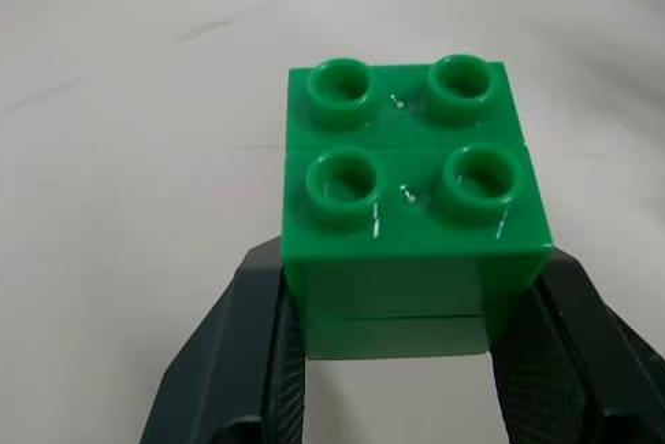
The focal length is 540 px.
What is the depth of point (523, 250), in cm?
6.6
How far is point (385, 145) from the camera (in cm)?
7.5
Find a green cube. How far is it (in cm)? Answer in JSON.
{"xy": [415, 222], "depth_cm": 6.8}
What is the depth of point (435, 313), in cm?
8.0
